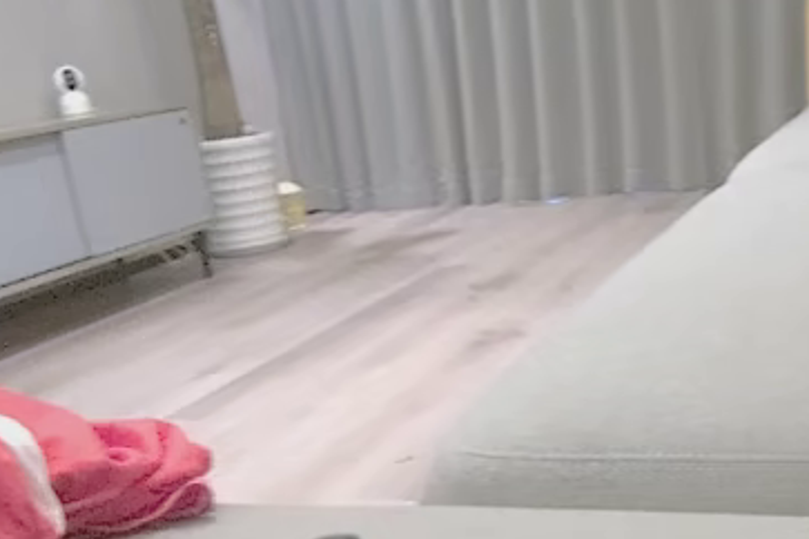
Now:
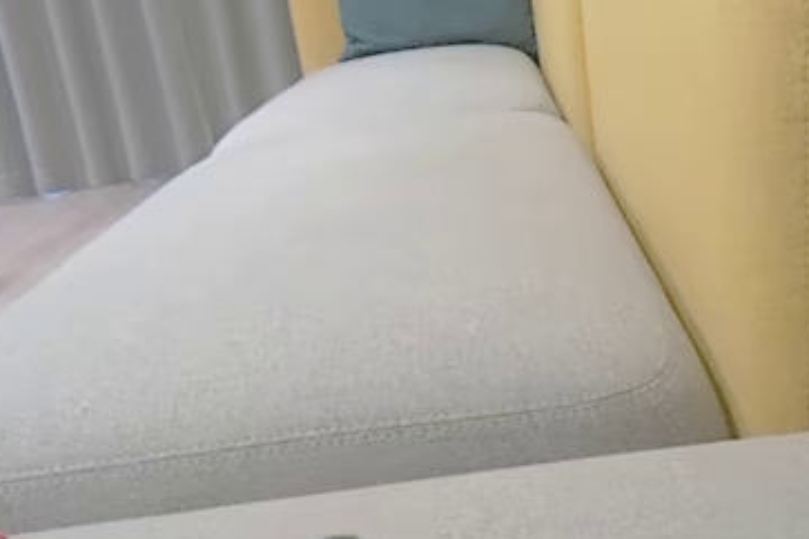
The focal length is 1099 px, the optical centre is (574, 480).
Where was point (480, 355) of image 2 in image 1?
out of view
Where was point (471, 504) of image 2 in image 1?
out of view
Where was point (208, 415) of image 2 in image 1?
[802, 426]
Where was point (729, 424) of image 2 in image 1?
out of view
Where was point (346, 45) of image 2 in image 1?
out of view
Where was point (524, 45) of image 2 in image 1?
out of view
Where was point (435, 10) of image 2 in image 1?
out of view
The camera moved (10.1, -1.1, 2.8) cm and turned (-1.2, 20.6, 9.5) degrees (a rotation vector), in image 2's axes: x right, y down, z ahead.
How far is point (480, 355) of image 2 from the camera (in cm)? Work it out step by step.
In image 1: out of view, so can't triangulate
Depth ≈ 65.7 cm
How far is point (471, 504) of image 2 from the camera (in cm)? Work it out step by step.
In image 1: out of view, so can't triangulate
Depth ≈ 42.3 cm
